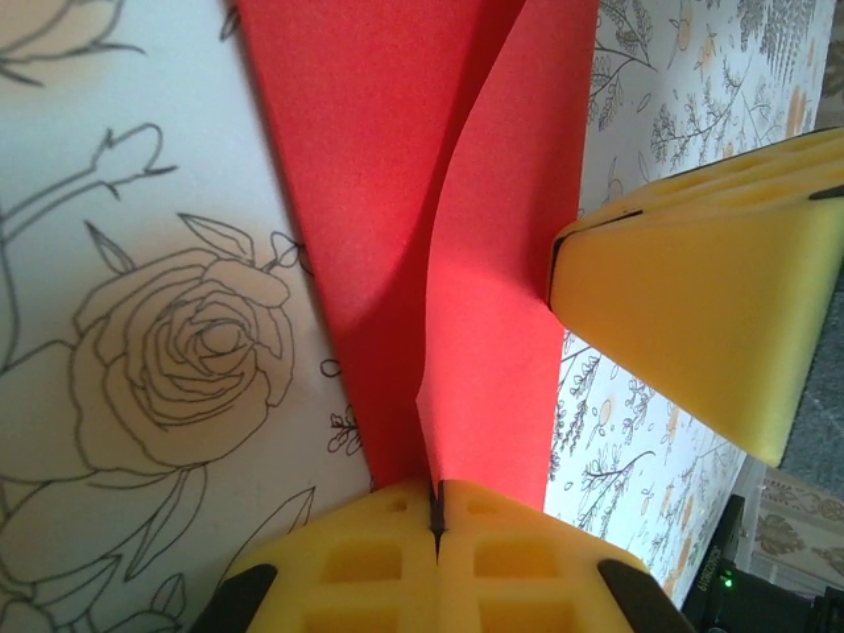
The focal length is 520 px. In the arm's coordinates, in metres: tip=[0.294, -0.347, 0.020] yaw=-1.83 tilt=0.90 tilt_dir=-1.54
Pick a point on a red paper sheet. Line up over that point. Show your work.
Red paper sheet: pixel (371, 85)
Where the gripper would land: (425, 500)
Error right in the image ≈ -0.012 m
Error up in the image ≈ 0.069 m
Image right, in the arm's axes = (cos(yaw), sin(yaw)) = (cos(-1.83), sin(-1.83)) = (-0.256, -0.967)
Image up, in the arm's axes = (-sin(yaw), cos(yaw)) = (0.967, -0.256)
Move = error right · image right + error up · image up = -0.012 · (-0.256, -0.967) + 0.069 · (0.967, -0.256) = (0.070, -0.006) m
New position = tip + move = (0.294, -0.347) + (0.070, -0.006) = (0.364, -0.353) m
Length of the move = √(0.070² + (-0.006)²) = 0.070 m
Lined up before the move (within 0.02 m)? 0.070 ≥ 0.02, so no
